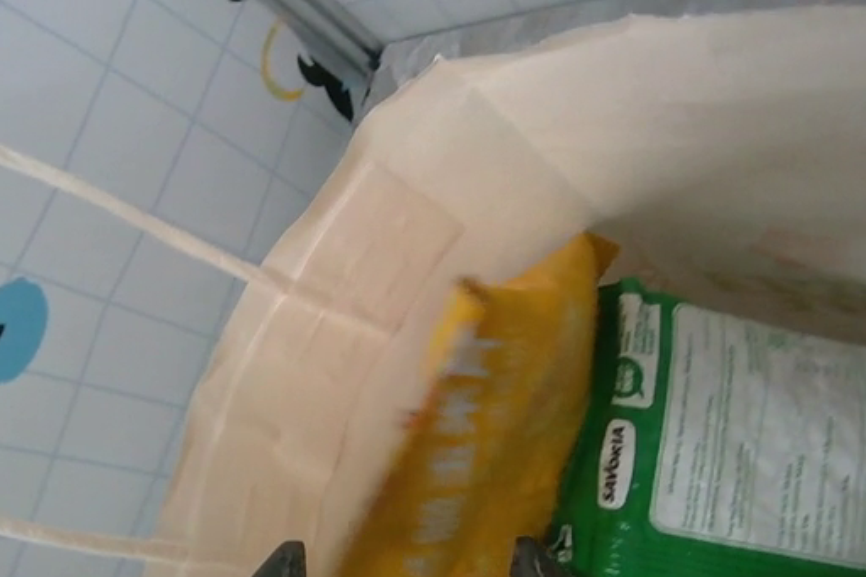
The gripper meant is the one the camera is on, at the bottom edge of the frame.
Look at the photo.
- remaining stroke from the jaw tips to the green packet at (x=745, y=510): 55 mm.
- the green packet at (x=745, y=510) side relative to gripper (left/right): Right.
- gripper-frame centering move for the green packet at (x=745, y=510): 82 mm right, 35 mm down.
